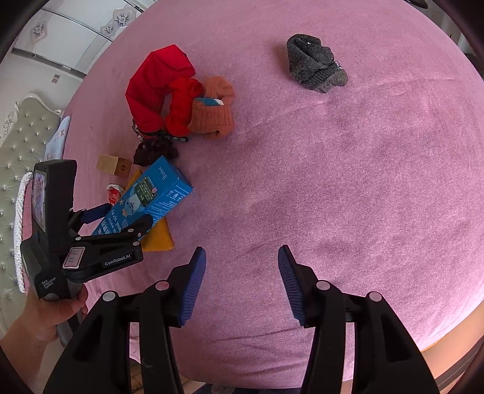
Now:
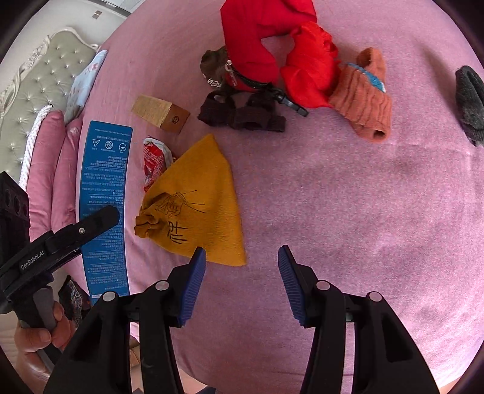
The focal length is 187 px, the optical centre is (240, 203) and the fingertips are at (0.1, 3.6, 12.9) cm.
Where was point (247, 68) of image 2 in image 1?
[143, 126]
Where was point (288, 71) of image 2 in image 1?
[167, 118]
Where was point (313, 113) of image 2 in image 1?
[189, 137]
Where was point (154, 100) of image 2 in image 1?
[109, 157]
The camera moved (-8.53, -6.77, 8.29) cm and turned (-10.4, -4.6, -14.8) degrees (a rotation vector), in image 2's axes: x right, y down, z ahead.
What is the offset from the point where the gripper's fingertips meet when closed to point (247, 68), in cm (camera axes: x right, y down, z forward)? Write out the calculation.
Same point in image 1: (143, 126)
Lens distortion: too large to triangulate
Depth by eye ≈ 11.6 cm
Right of the camera ≈ 0.5 cm
Down from the camera ≈ -10.3 cm
From the fingertips = (right, down, depth) - fingertips = (0.5, -10.3, 11.6) - (0.1, 3.6, 12.9) = (0.4, -13.9, -1.3) cm
Would closing now pinch that exact spot? no
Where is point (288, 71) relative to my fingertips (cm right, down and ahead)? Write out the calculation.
Same point in image 1: (167, 118)
Lens distortion: too large to triangulate
Depth by eye ≈ 12.0 cm
Right of the camera ≈ 3.9 cm
Down from the camera ≈ -10.7 cm
From the fingertips = (right, down, depth) - fingertips = (3.9, -10.7, 12.0) - (0.1, 3.6, 12.9) = (3.8, -14.3, -0.9) cm
Would closing now pinch that exact spot? no
